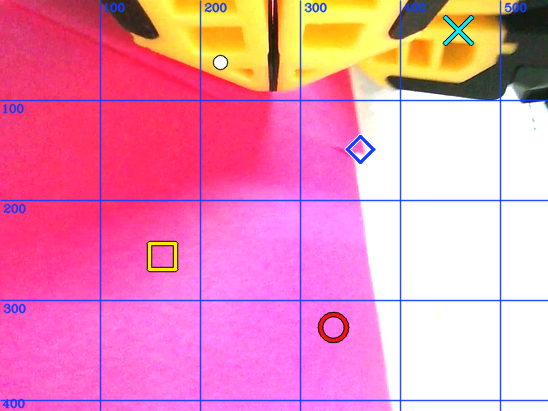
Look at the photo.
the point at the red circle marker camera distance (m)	0.10
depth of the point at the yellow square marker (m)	0.07
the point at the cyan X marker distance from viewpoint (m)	0.10
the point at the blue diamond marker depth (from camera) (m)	0.13
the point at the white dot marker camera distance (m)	0.07
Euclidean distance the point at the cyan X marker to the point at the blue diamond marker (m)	0.05
